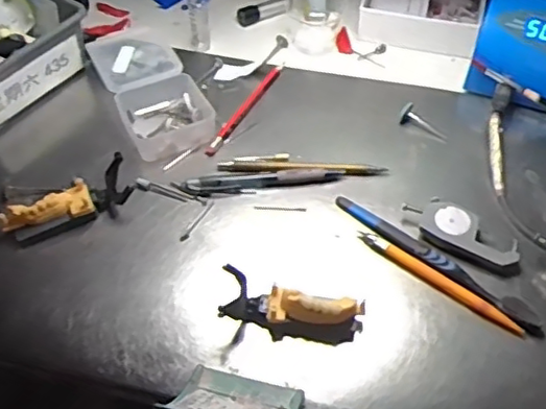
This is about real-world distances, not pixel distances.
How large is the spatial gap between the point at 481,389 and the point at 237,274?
0.185 metres

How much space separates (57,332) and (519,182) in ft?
1.291

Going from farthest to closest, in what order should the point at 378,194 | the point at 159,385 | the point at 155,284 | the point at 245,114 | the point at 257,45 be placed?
the point at 257,45
the point at 245,114
the point at 378,194
the point at 155,284
the point at 159,385

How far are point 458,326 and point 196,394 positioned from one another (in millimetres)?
193

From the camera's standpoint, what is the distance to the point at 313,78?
65.5cm

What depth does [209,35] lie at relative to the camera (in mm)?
693

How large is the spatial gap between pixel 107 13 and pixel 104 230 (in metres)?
0.308

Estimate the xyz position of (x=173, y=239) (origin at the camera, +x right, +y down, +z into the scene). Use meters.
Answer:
(-0.078, 0.028, 0.520)

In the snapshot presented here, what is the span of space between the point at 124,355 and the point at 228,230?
0.129m

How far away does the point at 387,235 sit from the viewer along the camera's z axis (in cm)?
52.0

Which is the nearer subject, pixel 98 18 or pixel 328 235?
pixel 328 235

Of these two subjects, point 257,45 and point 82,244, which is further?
point 257,45

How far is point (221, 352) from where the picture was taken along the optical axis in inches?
18.30

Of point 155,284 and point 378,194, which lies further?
point 378,194

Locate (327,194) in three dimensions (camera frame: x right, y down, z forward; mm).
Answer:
(46, -8, 551)

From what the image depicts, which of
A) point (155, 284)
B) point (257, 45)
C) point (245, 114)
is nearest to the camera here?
point (155, 284)

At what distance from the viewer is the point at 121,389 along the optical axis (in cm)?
44.7

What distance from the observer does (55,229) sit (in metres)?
0.518

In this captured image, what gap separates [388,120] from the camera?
0.612 metres

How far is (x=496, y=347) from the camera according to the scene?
1.506ft

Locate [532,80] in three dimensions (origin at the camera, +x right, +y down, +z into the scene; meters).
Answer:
(0.243, -0.116, 0.609)

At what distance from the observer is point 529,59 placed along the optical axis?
23.84 inches

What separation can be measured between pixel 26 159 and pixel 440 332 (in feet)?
1.298
